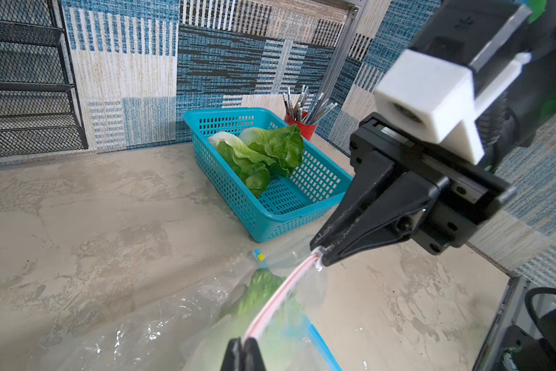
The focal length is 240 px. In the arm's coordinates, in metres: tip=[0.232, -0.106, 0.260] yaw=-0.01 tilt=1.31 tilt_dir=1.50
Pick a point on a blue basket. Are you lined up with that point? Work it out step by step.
Blue basket: at (287, 219)
Going straight down, the gripper lands at: (243, 347)
Offset right in the picture ≈ 0.100 m
Offset up in the picture ≈ 0.235 m
Picture right, in the arm's axes = (cos(yaw), sin(yaw)) = (cos(-0.01), sin(-0.01)) = (1.000, -0.010)
Picture up, in the arm's axes = (-sin(yaw), cos(yaw)) = (0.010, 1.000)
Move = offset right × picture right + offset up × picture up = 0.100 × (1.000, -0.010) + 0.235 × (0.010, 1.000) = (0.102, 0.234) m
New position = tip + move = (0.232, -0.106) + (0.102, 0.234) = (0.334, 0.128) m
Length of the move = √(0.102² + 0.234²) = 0.255 m
Lined up (within 0.02 m)? 0.255 ≥ 0.02, so no
